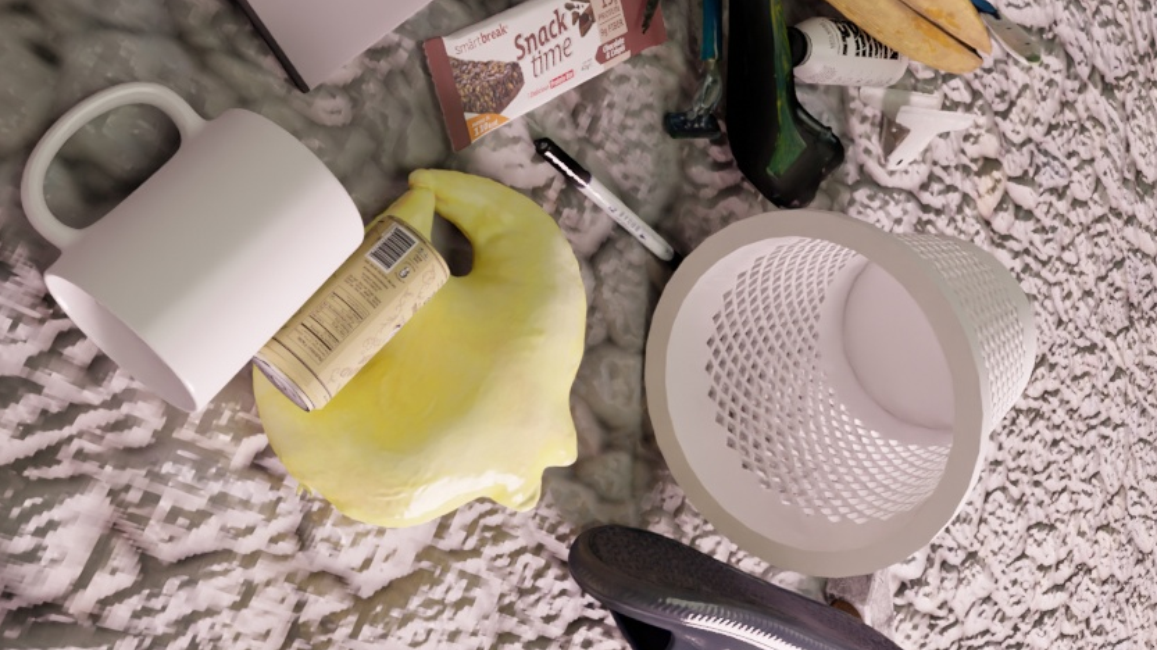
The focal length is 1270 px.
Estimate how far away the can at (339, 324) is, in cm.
52.1
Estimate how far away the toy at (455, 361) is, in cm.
57.9
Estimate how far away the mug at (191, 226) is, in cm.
47.7
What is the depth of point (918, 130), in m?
0.855
